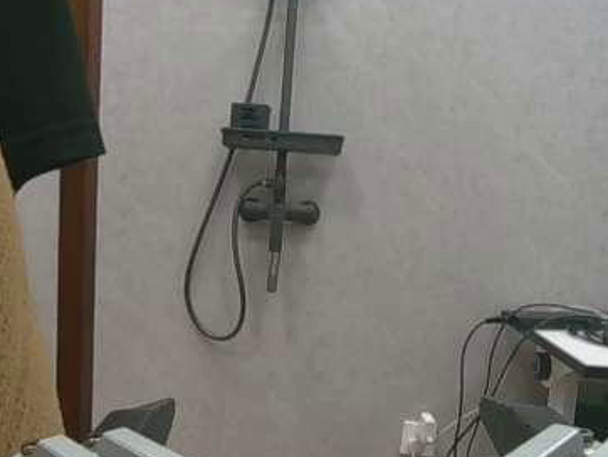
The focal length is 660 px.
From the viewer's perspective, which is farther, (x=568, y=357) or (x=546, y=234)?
(x=546, y=234)

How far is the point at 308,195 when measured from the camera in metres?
1.635

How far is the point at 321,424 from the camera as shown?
1.670 m

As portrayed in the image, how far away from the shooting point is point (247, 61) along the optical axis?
1616mm

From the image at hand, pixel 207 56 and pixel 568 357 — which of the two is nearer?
pixel 568 357

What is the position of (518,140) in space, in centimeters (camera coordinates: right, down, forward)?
(52.1, -21.4, 162.4)

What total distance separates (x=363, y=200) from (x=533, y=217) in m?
0.420

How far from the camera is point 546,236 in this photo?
1.639m

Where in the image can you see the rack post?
[78, 259]

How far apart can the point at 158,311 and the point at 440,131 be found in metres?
0.828

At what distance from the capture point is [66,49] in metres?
0.372

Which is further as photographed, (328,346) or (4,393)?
(328,346)

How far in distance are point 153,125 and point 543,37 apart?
3.165 ft

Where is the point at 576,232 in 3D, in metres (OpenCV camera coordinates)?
(0.674, 0.011, 1.638)

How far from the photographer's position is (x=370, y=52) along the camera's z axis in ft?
5.292

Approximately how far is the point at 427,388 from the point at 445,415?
8.5 cm

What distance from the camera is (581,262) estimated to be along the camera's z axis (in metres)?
1.642

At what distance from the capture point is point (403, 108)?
5.318ft
